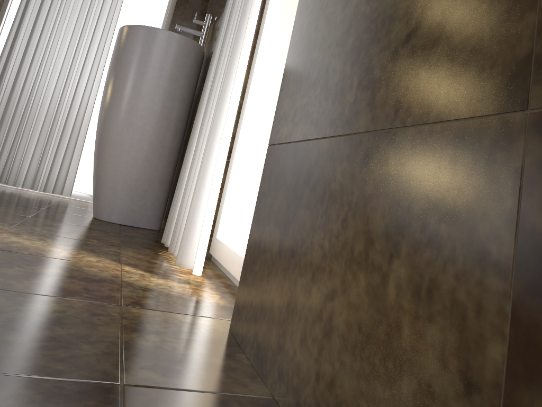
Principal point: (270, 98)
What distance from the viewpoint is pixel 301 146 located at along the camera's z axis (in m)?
0.76

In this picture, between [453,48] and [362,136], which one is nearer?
[453,48]

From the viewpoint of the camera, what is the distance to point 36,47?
268 centimetres

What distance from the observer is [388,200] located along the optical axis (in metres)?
0.48

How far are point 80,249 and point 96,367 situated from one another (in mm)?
797

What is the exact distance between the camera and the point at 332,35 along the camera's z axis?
2.49 ft

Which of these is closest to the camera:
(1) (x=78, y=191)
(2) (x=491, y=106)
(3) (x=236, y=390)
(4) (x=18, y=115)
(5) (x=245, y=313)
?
(2) (x=491, y=106)

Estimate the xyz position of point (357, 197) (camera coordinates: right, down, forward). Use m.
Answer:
(0.10, 0.12, 0.54)

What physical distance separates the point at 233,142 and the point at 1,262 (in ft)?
2.88

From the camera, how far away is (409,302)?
0.41 metres

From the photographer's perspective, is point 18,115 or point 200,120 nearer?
point 200,120

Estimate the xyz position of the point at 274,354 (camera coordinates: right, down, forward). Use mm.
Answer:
(6, 361, 644)

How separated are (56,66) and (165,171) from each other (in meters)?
1.12

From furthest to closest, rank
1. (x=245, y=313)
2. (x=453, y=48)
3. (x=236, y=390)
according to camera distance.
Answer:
1. (x=245, y=313)
2. (x=236, y=390)
3. (x=453, y=48)

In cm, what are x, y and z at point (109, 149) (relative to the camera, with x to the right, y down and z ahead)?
(-72, 23, 205)

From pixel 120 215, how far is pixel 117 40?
0.82 metres

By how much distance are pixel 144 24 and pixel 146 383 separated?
372cm

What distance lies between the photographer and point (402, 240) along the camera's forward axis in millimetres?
441

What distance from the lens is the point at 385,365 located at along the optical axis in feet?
1.37

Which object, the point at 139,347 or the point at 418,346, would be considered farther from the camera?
the point at 139,347

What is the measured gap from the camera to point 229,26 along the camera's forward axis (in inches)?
62.1

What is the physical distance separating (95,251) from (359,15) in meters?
1.08

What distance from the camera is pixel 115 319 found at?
79cm
